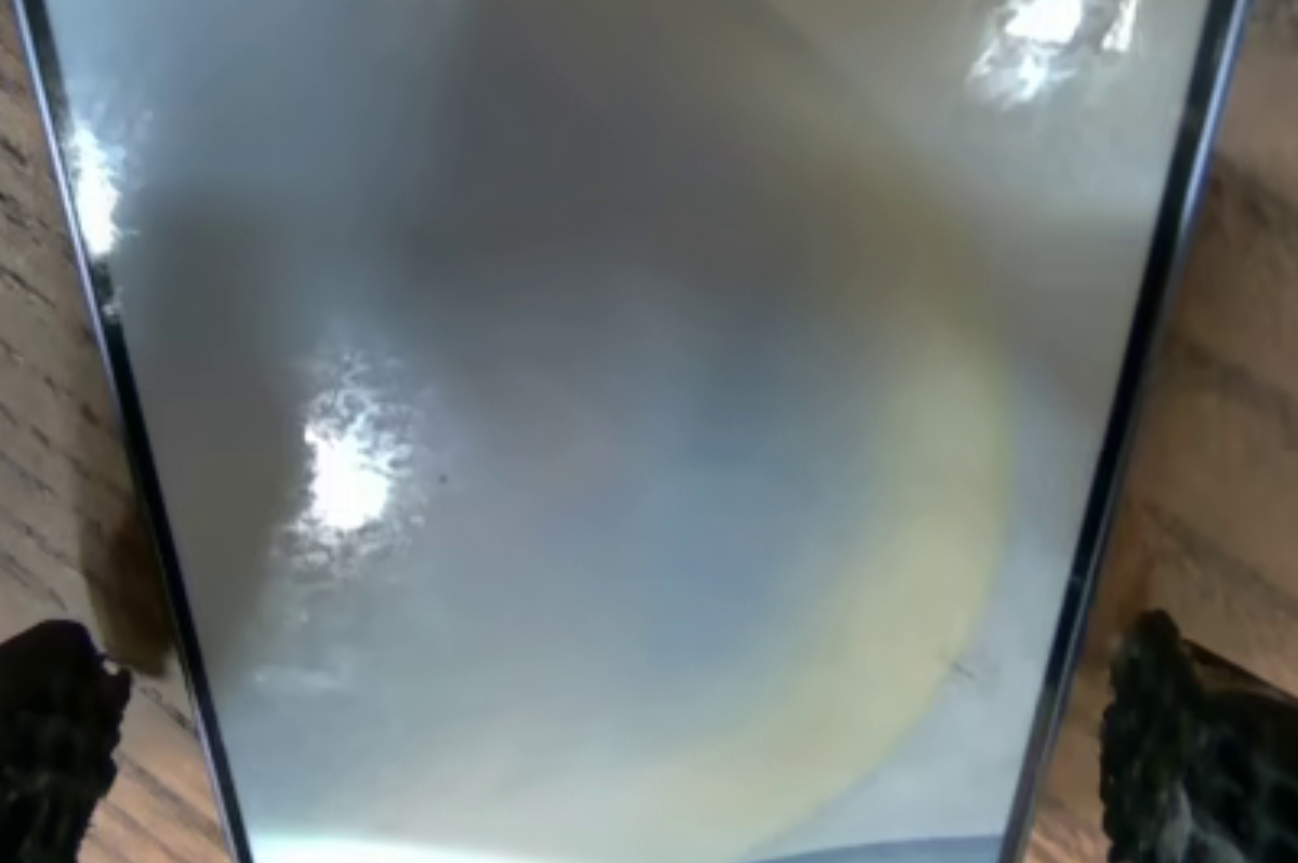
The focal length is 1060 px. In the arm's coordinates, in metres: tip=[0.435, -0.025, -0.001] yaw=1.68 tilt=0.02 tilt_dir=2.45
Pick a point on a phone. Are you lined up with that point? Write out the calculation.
Phone: pixel (631, 63)
Where the gripper would land: (612, 682)
Gap right in the picture ≈ 0.001 m
Gap up in the picture ≈ 0.057 m
Picture right, in the arm's axes = (cos(yaw), sin(yaw)) = (cos(1.68), sin(1.68)) = (-0.109, 0.994)
Picture up, in the arm's axes = (-sin(yaw), cos(yaw)) = (-0.994, -0.109)
Move = gap right × picture right + gap up × picture up = 0.001 × (-0.109, 0.994) + 0.057 × (-0.994, -0.109) = (-0.057, -0.005) m
Target = tip + move = (0.435, -0.025) + (-0.057, -0.005) = (0.378, -0.030) m
Distance to move = √((-0.057)² + (-0.005)²) = 0.057 m
Lined up (within 0.02 m)? 0.057 ≥ 0.02, so no
